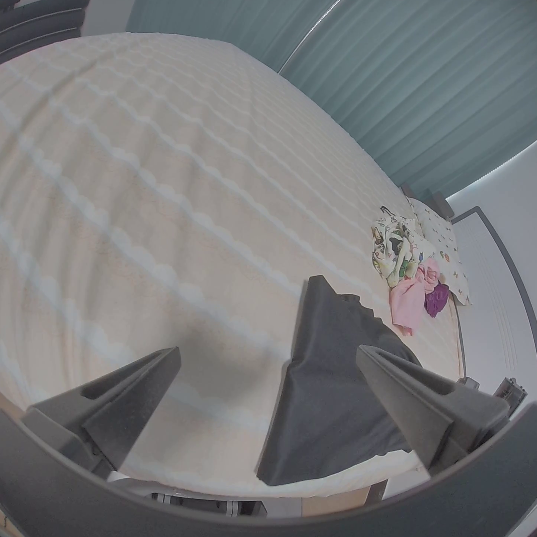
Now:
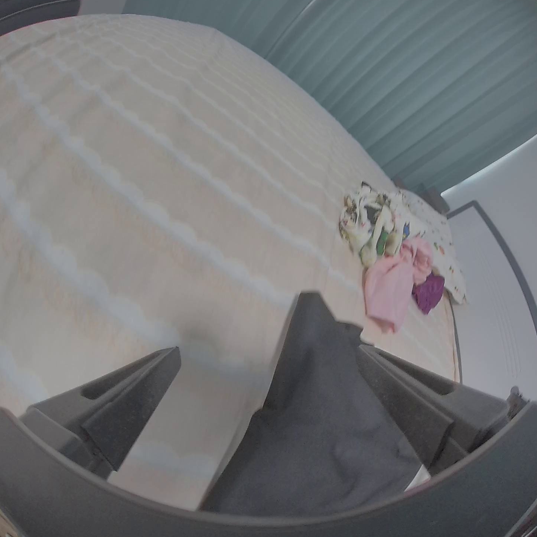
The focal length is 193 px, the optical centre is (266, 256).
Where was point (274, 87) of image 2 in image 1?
[302, 116]
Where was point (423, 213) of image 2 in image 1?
[430, 223]
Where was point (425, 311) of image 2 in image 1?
[432, 315]
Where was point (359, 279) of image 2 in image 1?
[387, 297]
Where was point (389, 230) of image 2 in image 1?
[408, 259]
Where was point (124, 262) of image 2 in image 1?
[275, 314]
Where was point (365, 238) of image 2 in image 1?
[392, 267]
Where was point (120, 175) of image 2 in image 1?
[250, 247]
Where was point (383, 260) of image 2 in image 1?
[403, 281]
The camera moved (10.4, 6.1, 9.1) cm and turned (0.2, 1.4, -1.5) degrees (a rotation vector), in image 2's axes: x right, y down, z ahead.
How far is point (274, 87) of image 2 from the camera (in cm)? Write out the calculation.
Match in image 1: (302, 116)
Lens distortion: too large to triangulate
Depth ≈ 52.7 cm
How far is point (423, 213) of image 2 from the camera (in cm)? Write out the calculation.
Match in image 1: (430, 223)
Lens distortion: too large to triangulate
Depth ≈ 86.2 cm
